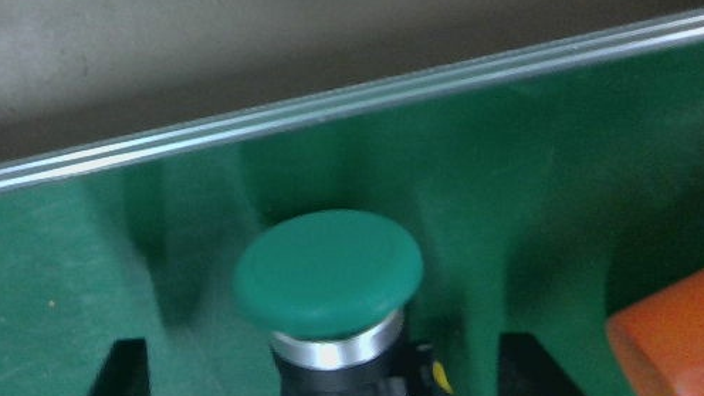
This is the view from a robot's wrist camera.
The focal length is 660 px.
Let me know the length of the green button seen at (327, 273). Tell me briefly.
Around 4.1 centimeters, longest side.
Depth to the green button seen at (327, 273), please. Tell me briefly.
Roughly 14.3 centimeters.
